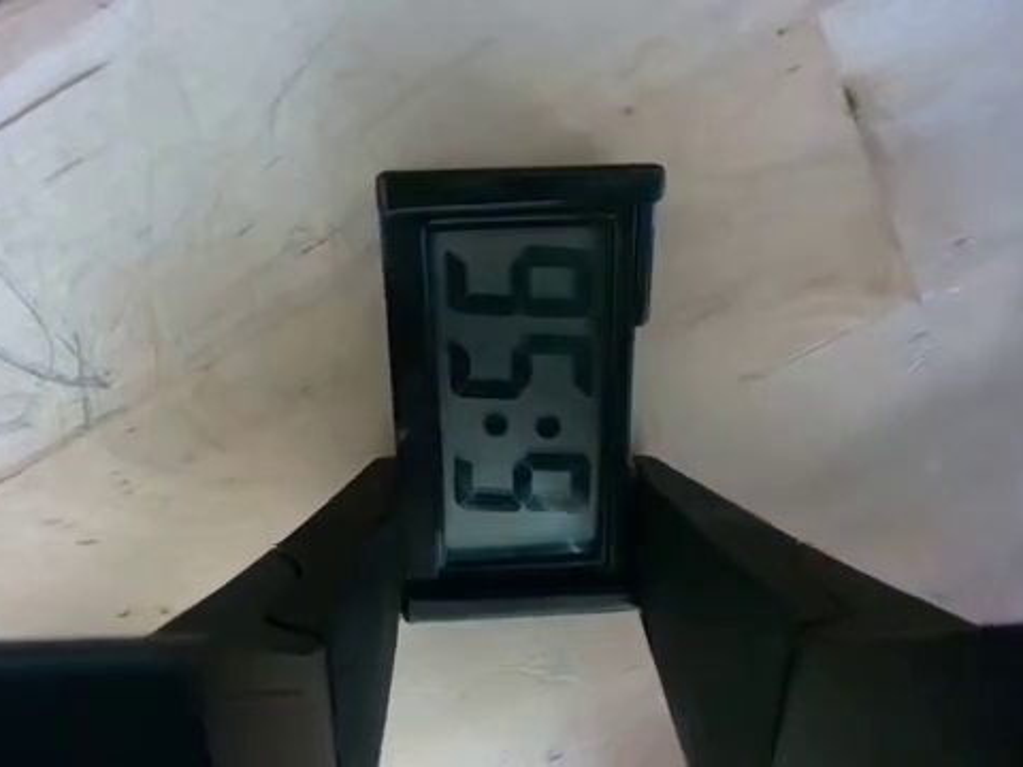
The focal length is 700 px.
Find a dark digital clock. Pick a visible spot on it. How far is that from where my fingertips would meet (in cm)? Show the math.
Where the fingertips would meet: pixel (528, 495), depth ~ 10.9 cm
Dark digital clock: pixel (518, 246), depth ~ 8.9 cm
Forward = object depth - fingertip depth = 8.9 - 10.9 = -2.0 cm
Right of the fingertips ~ -0.3 cm
Down from the fingertips ~ -3.5 cm
Distance = sqrt(forward**2 + right**2 + down**2) = sqrt((-2.0)**2 + (-0.3)**2 + (-3.5)**2) = 4.0 cm
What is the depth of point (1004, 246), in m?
0.099
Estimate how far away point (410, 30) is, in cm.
9.1
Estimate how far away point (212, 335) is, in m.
0.104
